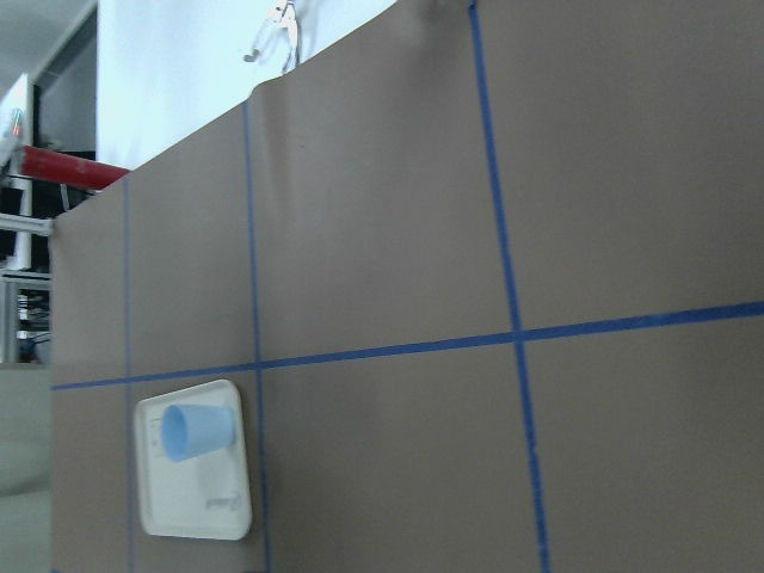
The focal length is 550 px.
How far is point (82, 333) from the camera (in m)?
1.18
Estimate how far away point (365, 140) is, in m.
0.66
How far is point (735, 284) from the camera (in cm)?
40.1
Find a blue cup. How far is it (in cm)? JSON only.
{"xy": [195, 430], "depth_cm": 72.8}
